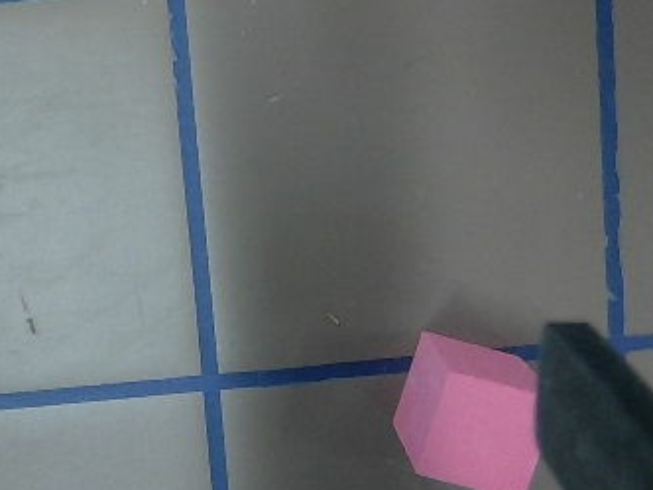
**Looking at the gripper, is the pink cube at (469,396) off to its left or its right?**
right

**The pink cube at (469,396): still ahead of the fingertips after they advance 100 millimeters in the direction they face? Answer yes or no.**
yes

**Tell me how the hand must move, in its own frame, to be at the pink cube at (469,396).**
right 121 millimeters, down 164 millimeters and forward 284 millimeters

